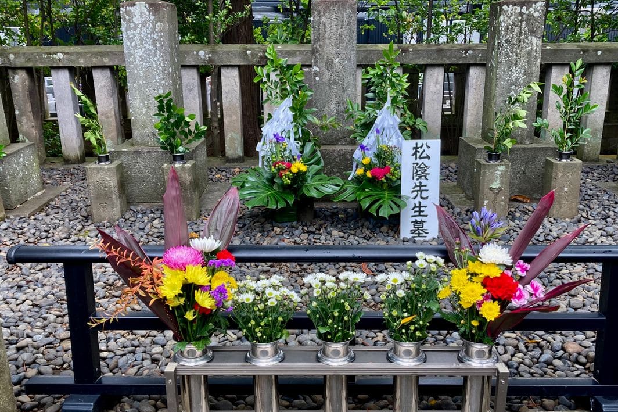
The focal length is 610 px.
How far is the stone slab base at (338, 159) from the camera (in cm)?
482.4
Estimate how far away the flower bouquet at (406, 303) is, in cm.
192.7
